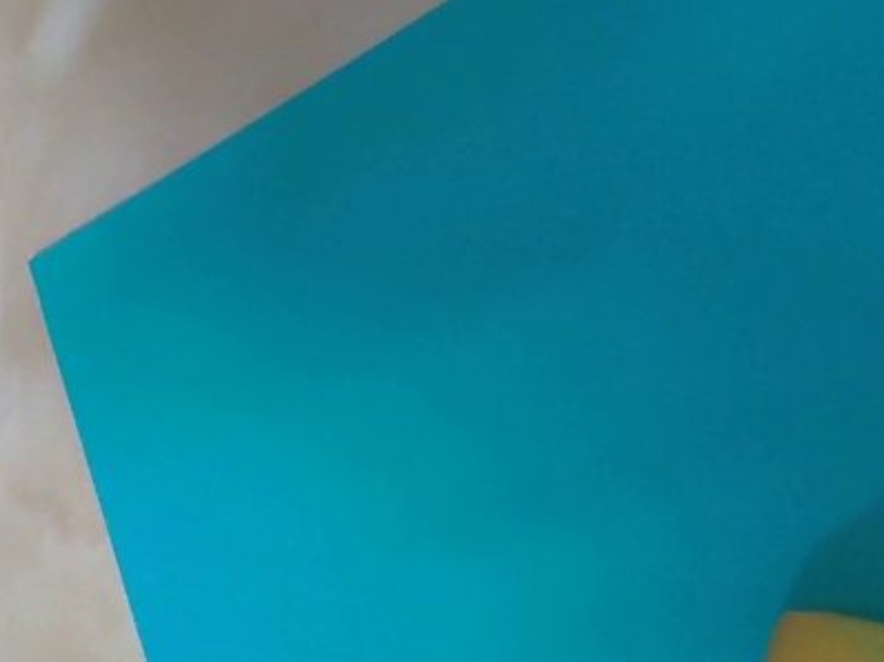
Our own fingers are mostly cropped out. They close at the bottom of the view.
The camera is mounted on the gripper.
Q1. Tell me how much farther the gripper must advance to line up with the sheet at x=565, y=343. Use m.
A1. About 0.023 metres

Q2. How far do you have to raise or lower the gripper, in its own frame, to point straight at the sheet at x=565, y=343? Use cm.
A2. 2.6 centimetres up

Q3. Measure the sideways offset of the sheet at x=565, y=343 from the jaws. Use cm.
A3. 2.6 centimetres right

